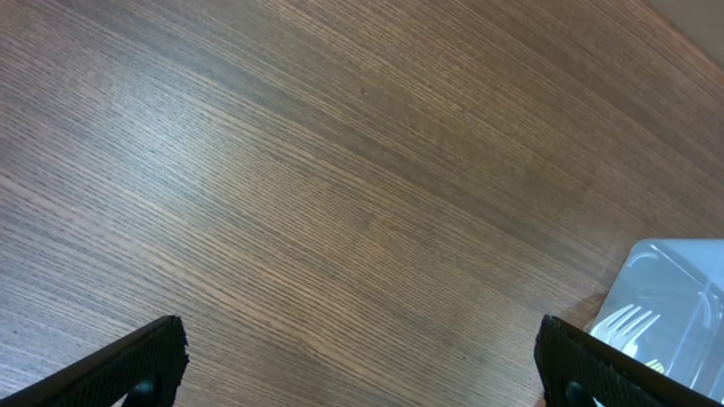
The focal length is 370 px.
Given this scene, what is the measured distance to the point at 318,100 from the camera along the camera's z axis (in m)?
0.246

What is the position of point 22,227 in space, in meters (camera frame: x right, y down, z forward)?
(-0.192, 0.013, 0.205)

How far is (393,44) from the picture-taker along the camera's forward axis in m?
0.259

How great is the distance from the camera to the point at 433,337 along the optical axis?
0.844 ft

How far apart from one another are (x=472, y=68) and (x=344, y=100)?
10.1 centimetres

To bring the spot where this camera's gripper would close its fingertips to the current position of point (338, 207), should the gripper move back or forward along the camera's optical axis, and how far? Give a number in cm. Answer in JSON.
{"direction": "forward", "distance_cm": 15.0}

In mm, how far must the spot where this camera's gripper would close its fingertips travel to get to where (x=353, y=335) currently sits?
158

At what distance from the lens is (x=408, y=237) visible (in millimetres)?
256

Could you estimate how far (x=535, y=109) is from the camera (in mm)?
284

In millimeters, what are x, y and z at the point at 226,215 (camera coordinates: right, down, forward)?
(-85, 7, 230)

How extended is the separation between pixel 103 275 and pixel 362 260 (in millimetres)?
156

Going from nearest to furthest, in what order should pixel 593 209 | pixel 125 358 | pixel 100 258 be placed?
1. pixel 125 358
2. pixel 100 258
3. pixel 593 209

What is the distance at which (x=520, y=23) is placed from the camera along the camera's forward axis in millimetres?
284

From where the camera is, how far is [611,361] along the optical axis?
0.226ft

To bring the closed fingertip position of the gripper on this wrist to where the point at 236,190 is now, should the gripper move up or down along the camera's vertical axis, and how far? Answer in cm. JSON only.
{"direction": "up", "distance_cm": 4.3}

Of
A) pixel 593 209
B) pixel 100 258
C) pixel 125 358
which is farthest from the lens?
pixel 593 209

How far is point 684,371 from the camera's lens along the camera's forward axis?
1.003 ft

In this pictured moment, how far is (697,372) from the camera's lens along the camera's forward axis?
0.308 meters

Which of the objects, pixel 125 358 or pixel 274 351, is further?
pixel 274 351

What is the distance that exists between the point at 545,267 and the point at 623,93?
163 mm

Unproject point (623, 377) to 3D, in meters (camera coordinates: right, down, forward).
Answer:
(0.046, 0.030, 0.064)

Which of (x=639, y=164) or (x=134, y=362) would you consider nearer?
(x=134, y=362)

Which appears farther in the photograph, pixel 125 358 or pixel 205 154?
pixel 205 154

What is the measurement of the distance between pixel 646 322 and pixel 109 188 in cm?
40.6

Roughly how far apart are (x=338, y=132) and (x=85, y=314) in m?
0.186

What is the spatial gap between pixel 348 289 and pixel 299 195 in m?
0.071

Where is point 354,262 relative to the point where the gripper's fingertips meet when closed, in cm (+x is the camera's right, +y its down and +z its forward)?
(-0.5, 0.5, 15.1)
